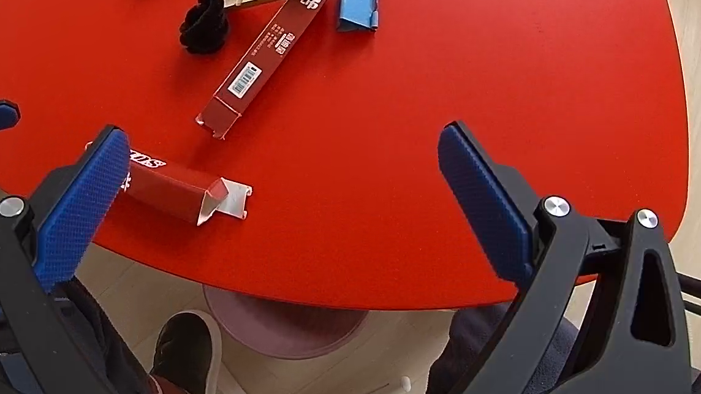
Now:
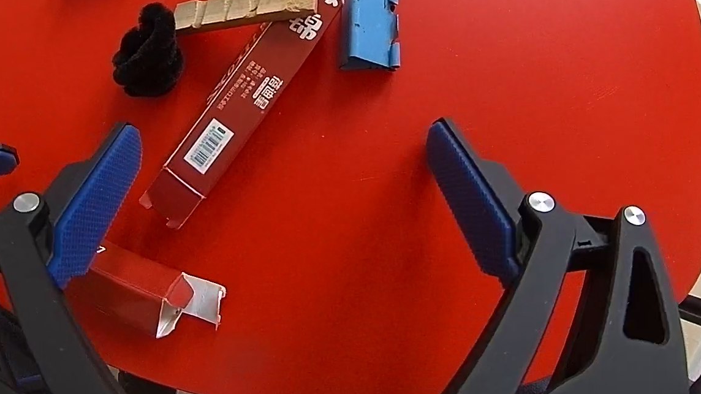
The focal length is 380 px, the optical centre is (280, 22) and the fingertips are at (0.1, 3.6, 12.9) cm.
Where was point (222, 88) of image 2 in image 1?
[254, 42]
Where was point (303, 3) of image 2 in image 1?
out of view
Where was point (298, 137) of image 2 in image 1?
[307, 76]
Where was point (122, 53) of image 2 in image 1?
[186, 23]
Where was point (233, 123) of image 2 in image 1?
[261, 64]
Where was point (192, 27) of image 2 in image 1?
[235, 5]
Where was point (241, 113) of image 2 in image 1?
[267, 57]
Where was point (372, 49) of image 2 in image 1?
[357, 15]
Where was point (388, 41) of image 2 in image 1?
[370, 10]
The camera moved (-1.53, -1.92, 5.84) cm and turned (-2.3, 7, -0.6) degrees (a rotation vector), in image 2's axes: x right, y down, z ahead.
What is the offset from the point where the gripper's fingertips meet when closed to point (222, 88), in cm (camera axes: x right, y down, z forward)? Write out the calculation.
In image 1: (254, 42)
Lens distortion: small
Corrected for the turn = (254, 42) rotated by (2.3, -7, 0.6) degrees = (207, 26)
Parallax in y = 26 - 88 = -62 px
Pixels from centre = 26 - 22 = 4 px
Depth = (focal length × move down - pixels from centre × move ahead) / parallax = (380 × (-1.92) - 4 × 5.84) / (-62) = (-729.6 - 23.36) / (-62) = -752.96 / (-62) = 12.1 cm
Right of the camera = (x - centre x) × depth / focal length = (222 - 280) × 12.1 / 380 = -1.8 cm
Down from the camera = (y - centre y) × depth / focal length = (88 - 22) × 12.1 / 380 = 2.1 cm
From the fingertips = (right, down, depth) - fingertips = (-1.8, 2.1, 12.1) - (0.1, 3.6, 12.9) = (-1.9, -1.5, -0.8) cm
Between the fingers? maybe
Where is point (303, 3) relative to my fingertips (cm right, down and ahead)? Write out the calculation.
In image 1: out of view, so can't triangulate
Depth by eye ≈ 12.0 cm
Right of the camera = (x - centre x) × depth / focal length = (303 - 280) × 12.0 / 380 = 0.7 cm
Down from the camera = (y - centre y) × depth / focal length = (3 - 22) × 12.0 / 380 = -0.6 cm
From the fingertips = (right, down, depth) - fingertips = (0.7, -0.6, 12.0) - (0.1, 3.6, 12.9) = (0.6, -4.2, -0.9) cm
Between the fingers? no
